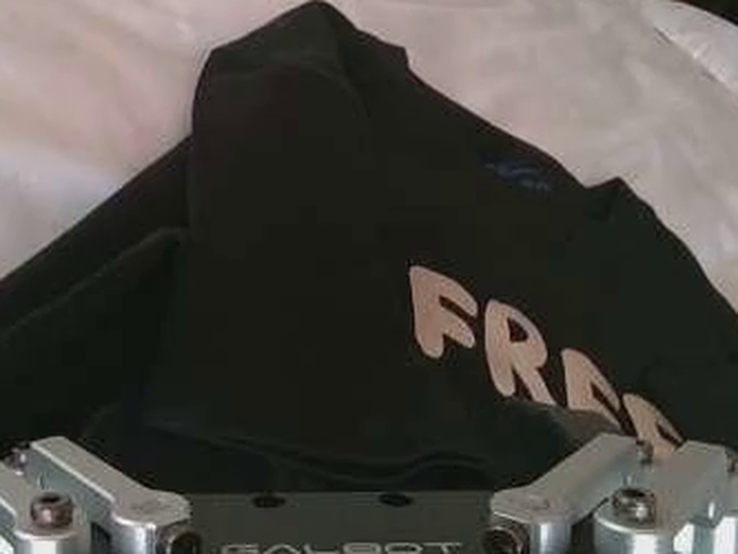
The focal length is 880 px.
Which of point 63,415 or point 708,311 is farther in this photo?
point 708,311

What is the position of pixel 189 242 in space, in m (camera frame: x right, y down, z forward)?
(-0.053, -0.010, 0.252)

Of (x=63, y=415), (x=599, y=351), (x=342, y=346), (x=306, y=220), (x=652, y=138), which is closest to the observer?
(x=63, y=415)

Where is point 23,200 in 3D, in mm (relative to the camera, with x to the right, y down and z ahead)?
(-97, -21, 236)

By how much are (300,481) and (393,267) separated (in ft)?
0.45

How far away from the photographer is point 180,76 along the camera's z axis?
1.156ft

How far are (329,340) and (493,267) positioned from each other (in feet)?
0.51

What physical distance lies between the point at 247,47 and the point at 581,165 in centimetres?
28.8

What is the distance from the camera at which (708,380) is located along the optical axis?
457 millimetres

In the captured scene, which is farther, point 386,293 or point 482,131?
point 482,131

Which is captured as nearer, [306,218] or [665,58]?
[306,218]

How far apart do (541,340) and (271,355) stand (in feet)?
0.56

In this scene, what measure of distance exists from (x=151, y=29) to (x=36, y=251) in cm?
18.9

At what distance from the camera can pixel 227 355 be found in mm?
229

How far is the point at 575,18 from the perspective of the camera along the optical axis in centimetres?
104.6

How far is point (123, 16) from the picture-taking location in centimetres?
37.7

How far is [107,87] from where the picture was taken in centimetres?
30.4

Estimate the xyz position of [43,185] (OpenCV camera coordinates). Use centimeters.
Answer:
(-9.5, -2.7, 24.5)

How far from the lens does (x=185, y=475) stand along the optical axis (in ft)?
0.67

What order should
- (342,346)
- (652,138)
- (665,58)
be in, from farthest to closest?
(665,58) → (652,138) → (342,346)

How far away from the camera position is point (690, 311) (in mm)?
512

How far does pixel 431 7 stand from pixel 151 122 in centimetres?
45.1

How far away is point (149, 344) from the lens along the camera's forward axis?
0.23 m
